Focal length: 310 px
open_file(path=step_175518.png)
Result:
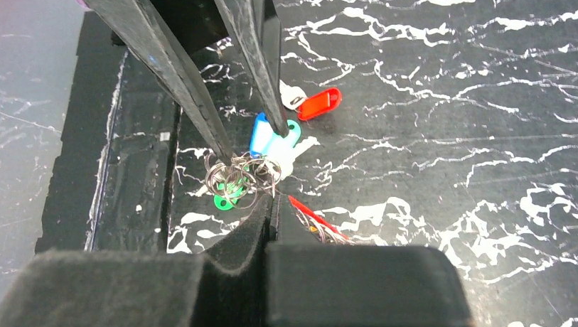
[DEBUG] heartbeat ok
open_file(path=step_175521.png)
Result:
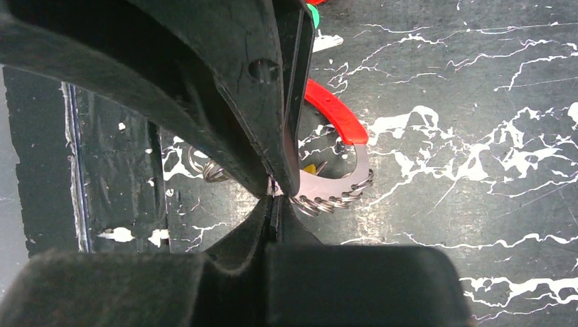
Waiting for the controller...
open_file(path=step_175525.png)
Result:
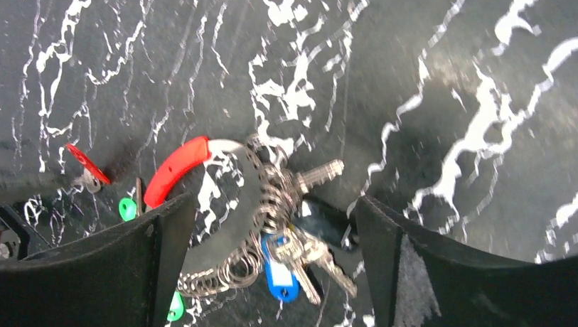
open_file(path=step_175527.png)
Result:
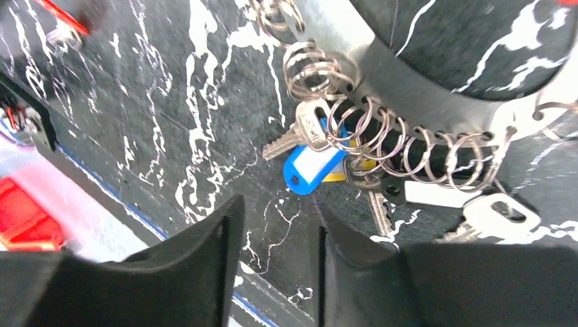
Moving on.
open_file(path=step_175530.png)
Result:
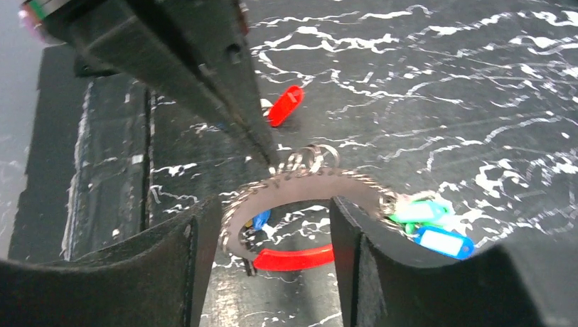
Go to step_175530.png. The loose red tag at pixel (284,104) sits 30.6 cm from the camera.
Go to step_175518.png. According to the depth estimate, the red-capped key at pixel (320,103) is 28.5 cm from the camera.
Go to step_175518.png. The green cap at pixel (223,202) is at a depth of 27.9 cm.
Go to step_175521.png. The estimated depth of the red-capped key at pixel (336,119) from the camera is 19.6 cm.
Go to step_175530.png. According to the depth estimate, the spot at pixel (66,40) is 10.7 cm from the camera.
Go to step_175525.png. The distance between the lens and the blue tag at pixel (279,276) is 21.0 cm.
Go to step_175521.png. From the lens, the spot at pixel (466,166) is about 22.9 cm away.
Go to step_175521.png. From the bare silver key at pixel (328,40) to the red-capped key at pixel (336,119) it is 7.2 cm.
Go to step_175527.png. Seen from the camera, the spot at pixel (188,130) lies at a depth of 21.4 cm.
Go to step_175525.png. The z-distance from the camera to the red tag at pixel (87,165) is 25.8 cm.
